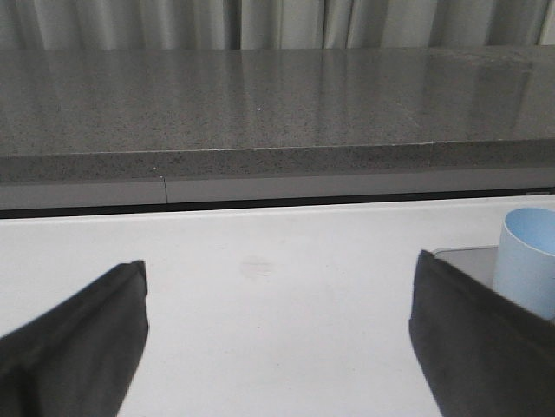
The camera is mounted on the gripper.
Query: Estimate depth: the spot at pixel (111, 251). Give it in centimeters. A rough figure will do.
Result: 53 cm
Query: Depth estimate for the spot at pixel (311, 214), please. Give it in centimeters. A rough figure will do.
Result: 60 cm
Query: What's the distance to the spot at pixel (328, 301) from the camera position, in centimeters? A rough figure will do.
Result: 46 cm
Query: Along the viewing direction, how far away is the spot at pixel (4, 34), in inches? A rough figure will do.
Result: 42 in
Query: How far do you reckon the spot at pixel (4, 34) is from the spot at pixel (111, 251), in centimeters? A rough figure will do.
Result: 85 cm
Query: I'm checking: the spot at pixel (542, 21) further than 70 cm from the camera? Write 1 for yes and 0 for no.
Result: 1
